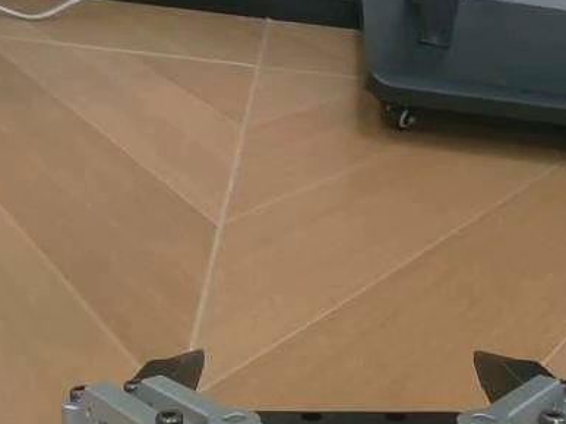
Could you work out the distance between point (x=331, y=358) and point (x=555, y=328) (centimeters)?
19.2
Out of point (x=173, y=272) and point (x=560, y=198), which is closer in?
point (x=173, y=272)
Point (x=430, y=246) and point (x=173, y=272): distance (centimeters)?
23.4
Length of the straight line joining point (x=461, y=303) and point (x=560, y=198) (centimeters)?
24.1
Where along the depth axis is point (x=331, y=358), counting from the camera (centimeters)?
40.6
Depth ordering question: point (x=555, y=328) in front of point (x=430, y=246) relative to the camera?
Yes
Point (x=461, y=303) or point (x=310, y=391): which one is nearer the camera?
point (x=310, y=391)
